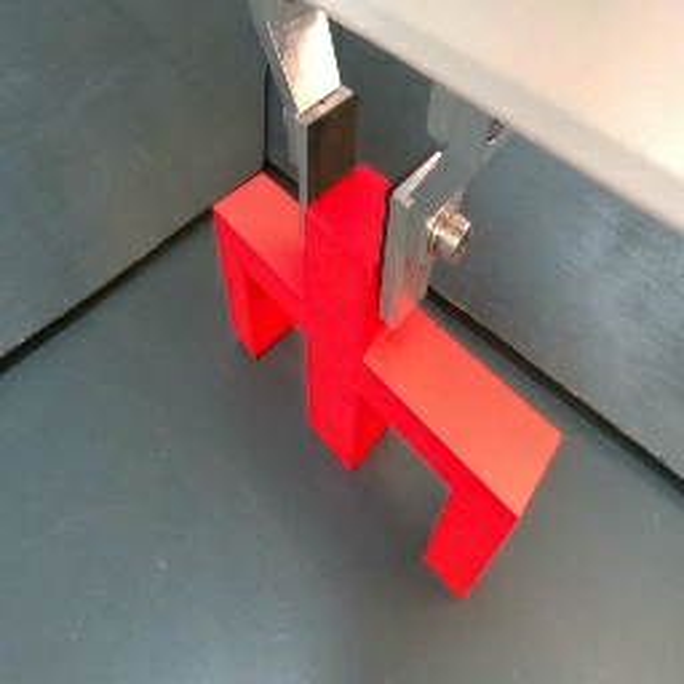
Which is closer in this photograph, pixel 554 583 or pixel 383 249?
pixel 383 249

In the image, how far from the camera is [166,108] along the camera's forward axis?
0.277 metres

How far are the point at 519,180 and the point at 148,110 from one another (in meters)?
0.232

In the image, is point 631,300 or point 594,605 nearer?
point 594,605

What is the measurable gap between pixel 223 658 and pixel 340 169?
14.8 centimetres

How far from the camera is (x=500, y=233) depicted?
23.9cm

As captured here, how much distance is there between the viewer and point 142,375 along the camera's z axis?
0.230 metres

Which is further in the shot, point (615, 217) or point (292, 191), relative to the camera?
point (292, 191)

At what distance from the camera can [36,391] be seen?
22.3 cm

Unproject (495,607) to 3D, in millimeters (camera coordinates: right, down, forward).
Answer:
(68, 84, 176)

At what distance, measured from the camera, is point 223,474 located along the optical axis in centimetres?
20.3

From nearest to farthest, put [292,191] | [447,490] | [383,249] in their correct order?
[383,249], [447,490], [292,191]

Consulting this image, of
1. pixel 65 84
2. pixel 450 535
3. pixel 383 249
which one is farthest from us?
pixel 65 84

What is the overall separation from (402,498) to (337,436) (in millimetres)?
38

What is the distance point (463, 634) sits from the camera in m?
0.170

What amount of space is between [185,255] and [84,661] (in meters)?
0.180

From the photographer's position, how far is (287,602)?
0.575ft

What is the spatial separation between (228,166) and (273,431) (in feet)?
0.532

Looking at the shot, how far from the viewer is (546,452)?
138 millimetres

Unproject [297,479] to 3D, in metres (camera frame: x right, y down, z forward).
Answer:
(-0.017, 0.049, 0.203)

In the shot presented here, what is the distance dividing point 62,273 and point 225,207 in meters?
0.118

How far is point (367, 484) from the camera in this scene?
20.2cm

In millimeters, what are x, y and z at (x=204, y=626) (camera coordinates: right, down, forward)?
(-53, 86, 170)
